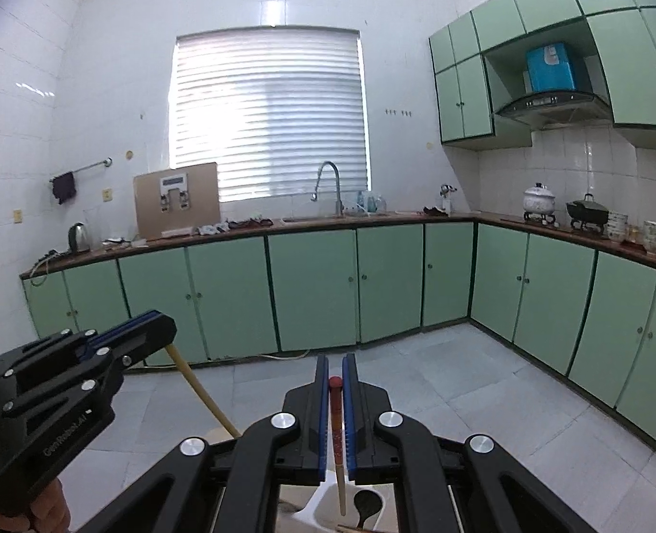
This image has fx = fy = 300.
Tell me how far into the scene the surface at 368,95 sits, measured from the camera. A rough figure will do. 6 feet.
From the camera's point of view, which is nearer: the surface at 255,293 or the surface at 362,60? The surface at 255,293.
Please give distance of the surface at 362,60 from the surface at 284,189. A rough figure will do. 4 feet.
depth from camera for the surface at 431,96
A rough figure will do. 7 feet.
